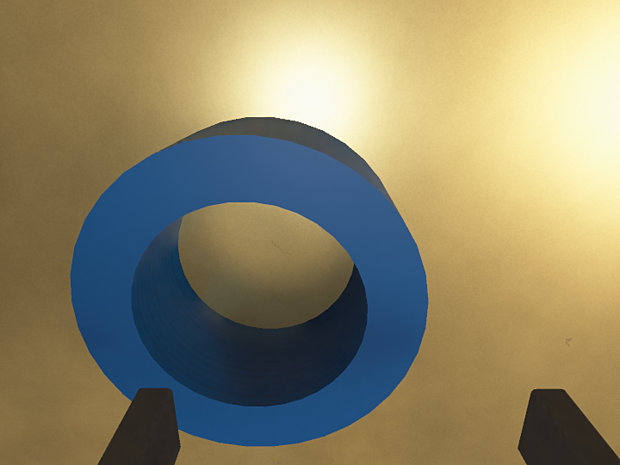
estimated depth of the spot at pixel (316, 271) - 7.1 in
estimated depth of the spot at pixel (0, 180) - 6.6 in
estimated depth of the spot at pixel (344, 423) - 5.9 in
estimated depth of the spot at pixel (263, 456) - 8.7 in
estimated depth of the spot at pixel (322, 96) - 6.1 in
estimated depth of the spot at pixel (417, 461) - 8.7 in
